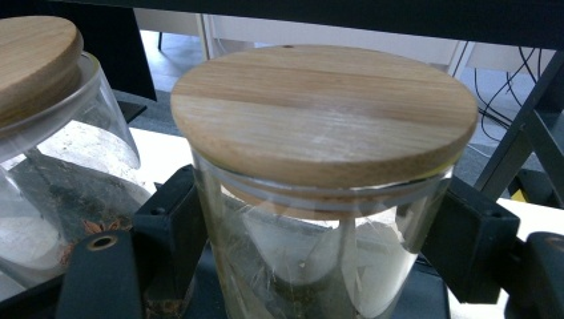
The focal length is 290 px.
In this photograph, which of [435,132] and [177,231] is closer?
[435,132]

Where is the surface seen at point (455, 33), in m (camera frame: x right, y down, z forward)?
(0.068, -0.049, 0.112)

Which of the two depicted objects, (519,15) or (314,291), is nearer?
(314,291)

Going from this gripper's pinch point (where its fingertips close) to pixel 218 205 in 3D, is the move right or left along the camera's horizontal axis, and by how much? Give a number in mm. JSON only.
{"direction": "left", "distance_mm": 22}

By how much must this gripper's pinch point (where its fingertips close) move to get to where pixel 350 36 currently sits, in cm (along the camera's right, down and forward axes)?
(30.1, -56.1, 118.6)

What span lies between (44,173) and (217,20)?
1.540 m

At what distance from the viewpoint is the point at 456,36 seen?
11.3cm

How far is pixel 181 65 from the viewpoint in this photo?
6.564ft

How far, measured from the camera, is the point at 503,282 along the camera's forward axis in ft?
0.233

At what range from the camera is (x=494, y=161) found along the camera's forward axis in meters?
0.147

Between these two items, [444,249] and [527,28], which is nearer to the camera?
[444,249]

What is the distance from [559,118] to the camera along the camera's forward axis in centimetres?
11.5

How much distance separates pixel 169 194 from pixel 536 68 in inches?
61.06

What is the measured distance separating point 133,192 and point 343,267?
0.305ft

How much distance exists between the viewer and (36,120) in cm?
7.6

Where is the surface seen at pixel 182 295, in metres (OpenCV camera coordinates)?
(-0.027, 0.037, 0.078)

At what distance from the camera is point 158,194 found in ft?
0.253

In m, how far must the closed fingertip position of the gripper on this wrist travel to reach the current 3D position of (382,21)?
0.071

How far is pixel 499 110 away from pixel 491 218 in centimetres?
189.1

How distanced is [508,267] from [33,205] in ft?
0.438

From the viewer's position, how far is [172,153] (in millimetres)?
316

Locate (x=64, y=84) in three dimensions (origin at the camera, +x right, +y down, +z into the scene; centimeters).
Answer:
(-6.1, -2.1, 8.0)

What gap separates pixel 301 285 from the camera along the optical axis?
0.205 ft

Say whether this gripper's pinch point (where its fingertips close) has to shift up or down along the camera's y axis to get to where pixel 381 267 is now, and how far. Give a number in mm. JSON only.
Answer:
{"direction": "down", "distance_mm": 17}

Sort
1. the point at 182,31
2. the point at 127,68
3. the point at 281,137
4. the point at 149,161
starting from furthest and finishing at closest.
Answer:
the point at 182,31, the point at 127,68, the point at 149,161, the point at 281,137

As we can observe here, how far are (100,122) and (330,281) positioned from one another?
0.288 feet

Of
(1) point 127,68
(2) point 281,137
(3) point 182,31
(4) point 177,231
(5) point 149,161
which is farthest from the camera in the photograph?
(3) point 182,31
